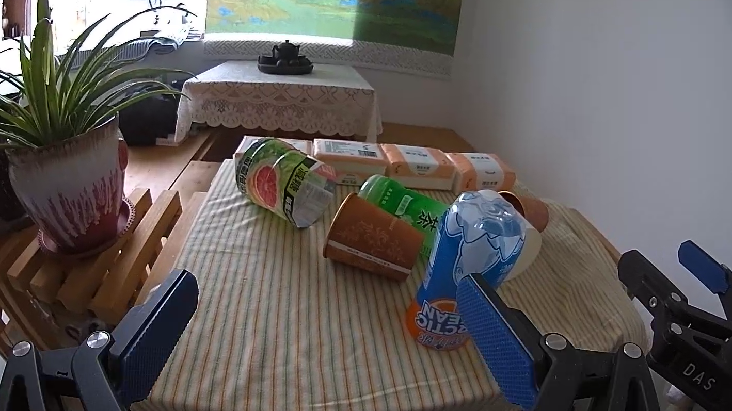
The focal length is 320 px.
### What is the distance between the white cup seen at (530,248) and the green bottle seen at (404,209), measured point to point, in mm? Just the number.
154

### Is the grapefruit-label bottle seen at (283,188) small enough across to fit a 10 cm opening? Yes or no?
yes

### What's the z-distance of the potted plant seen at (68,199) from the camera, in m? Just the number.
0.244

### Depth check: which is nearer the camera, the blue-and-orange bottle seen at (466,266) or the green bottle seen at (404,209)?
blue-and-orange bottle

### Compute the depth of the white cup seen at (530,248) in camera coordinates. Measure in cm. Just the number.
29.2

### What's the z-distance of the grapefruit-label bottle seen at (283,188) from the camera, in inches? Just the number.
13.4

